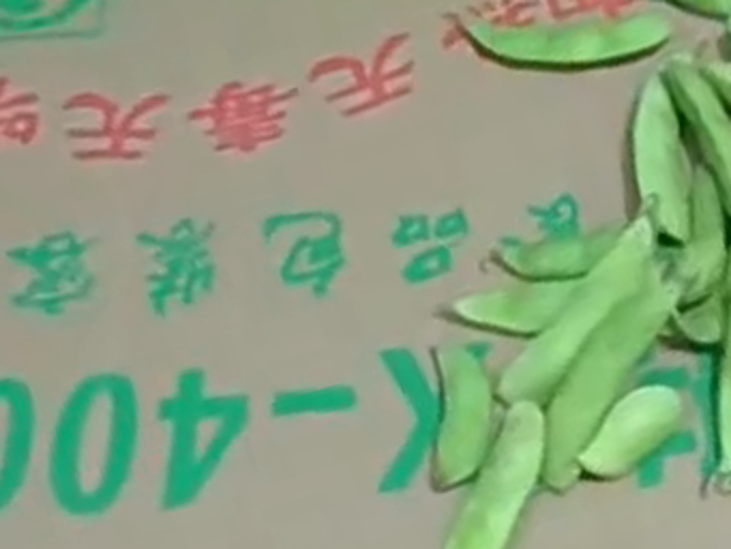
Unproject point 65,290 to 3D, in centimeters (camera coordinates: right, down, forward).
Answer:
(-7.0, 0.4, 36.6)

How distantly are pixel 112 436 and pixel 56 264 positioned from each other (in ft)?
0.165

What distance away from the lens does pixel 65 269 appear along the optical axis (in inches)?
14.55

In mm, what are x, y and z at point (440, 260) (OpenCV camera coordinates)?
(19, -3, 353)

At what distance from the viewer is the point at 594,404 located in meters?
0.313

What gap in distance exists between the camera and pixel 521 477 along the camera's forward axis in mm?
310

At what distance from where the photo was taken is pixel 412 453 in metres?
0.324

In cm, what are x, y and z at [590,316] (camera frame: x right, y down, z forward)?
(5.0, 0.9, 31.9)

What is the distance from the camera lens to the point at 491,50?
1.243 ft

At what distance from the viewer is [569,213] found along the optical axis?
352 millimetres

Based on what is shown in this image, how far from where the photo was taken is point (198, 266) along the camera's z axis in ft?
1.185

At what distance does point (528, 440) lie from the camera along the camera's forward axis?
1.026ft

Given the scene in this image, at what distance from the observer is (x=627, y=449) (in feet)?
1.014
